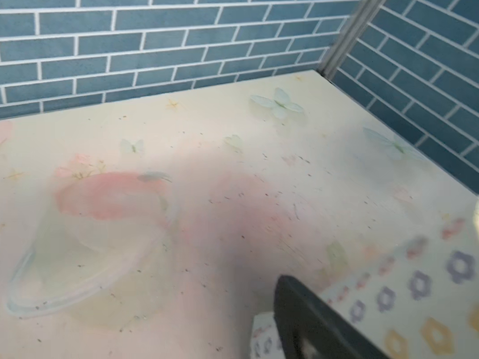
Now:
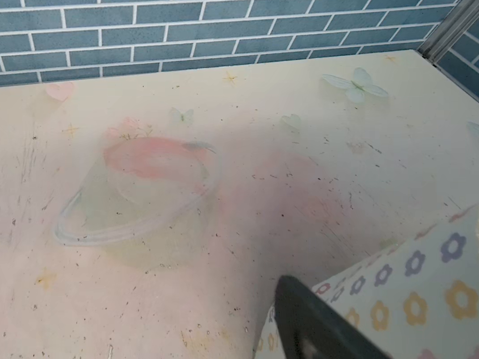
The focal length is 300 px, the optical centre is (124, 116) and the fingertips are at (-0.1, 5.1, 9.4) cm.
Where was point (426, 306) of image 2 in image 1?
[449, 332]
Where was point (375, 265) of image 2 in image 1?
[369, 287]
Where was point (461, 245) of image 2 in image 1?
[470, 265]
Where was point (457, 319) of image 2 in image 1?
out of view
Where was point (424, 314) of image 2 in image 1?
[449, 340]
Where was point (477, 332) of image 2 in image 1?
out of view
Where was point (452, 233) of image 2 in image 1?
[453, 251]
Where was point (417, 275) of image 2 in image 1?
[427, 298]
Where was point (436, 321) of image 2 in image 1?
[464, 347]
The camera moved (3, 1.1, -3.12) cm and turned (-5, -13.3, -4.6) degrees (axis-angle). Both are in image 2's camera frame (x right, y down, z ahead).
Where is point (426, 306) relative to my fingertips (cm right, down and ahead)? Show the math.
In image 1: (449, 332)
Lens distortion: small
Without the rotation = (449, 332) rotated by (5, 13.3, 4.6) degrees = (591, 394)
Parallax in x = 591 − 426 = 165 px
Pixels from centre = 591 − 124 = 467 px
Depth = (focal length × move right − pixels from centre × move ahead) ÷ parallax = (300 × 3 − 467 × (-3.12)) ÷ 165 = (900 − (-1457.04)) ÷ 165 = 2357.04 ÷ 165 = 14.3 cm
Right of the camera ≈ 14.5 cm
Down from the camera ≈ 8.4 cm
Offset = (right, down, depth) − fingertips = (14.5, 8.4, 14.3) − (-0.1, 5.1, 9.4) = (14.6, 3.3, 4.9) cm
Would closing now pinch that exact spot? no
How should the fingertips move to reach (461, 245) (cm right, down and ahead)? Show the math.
In image 1: (470, 265)
Lens distortion: small
Without the rotation = (470, 265) rotated by (5, 13.3, 4.6) degrees = (647, 322)
Parallax in x = 647 − 461 = 186 px
Pixels from centre = 647 − 124 = 523 px
Depth = (focal length × move right − pixels from centre × move ahead) ÷ parallax = (300 × 3 − 523 × (-3.12)) ÷ 186 = (900 − (-1631.76)) ÷ 186 = 2531.76 ÷ 186 = 13.6 cm
Right of the camera ≈ 15.3 cm
Down from the camera ≈ 5.4 cm
Offset = (right, down, depth) − fingertips = (15.3, 5.4, 13.6) − (-0.1, 5.1, 9.4) = (15.4, 0.3, 4.2) cm
Would closing now pinch that exact spot? no
